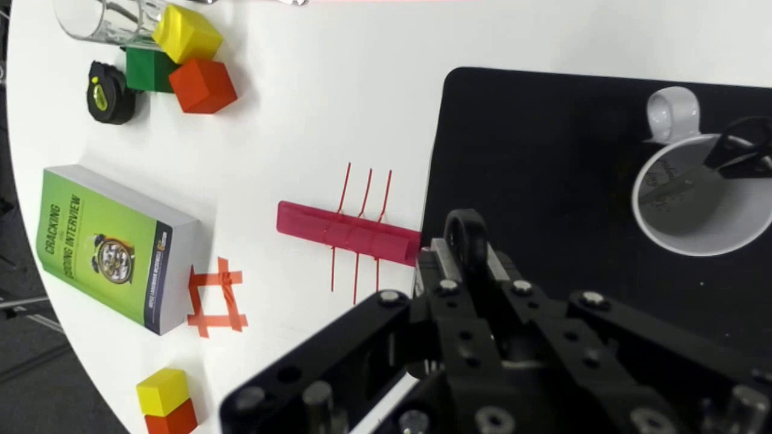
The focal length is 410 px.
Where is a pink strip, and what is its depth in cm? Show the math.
Pixel: (344, 231)
Edge pixels: (343, 248), (350, 216)
Size in pixels = √((350 − 343)² + (248 − 216)²) = 33 px
Physical size ≈ 4.1 cm
Depth = focal length × physical size ÷ size in pixels = 410 × 4.1 ÷ 33 = 50.9 cm
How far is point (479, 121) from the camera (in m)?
0.433
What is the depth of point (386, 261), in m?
0.503
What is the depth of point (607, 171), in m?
0.401
